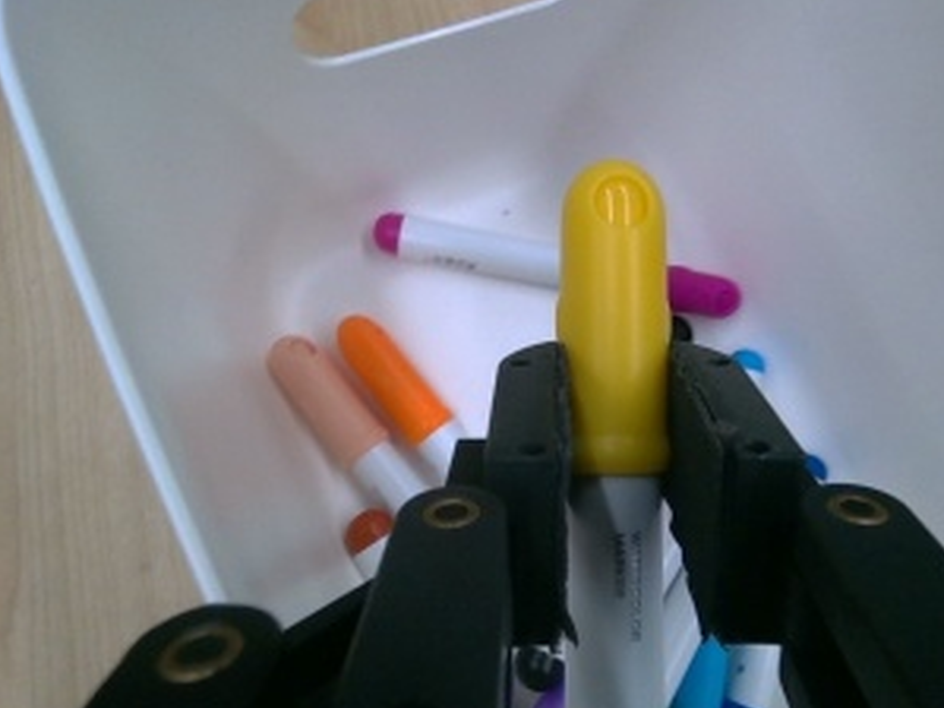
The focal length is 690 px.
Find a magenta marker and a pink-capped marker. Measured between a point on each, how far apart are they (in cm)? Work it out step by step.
Magenta marker: at (418, 238), depth ≈ 23.7 cm
Pink-capped marker: at (348, 428), depth ≈ 21.6 cm
Offset across the image ≈ 6.6 cm
Depth offset = 23.7 - 21.6 = 2.1 cm
Straight-line distance = sqrt(offset across the image^2 + depth offset^2) = sqrt(6.6^2 + 2.1^2) = 6.9 cm
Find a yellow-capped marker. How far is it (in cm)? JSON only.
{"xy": [610, 251], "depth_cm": 11.4}
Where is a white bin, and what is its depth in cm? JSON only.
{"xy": [857, 118], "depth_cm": 19.0}
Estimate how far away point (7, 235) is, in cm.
22.4
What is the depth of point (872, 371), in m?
0.225
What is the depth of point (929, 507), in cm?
22.5
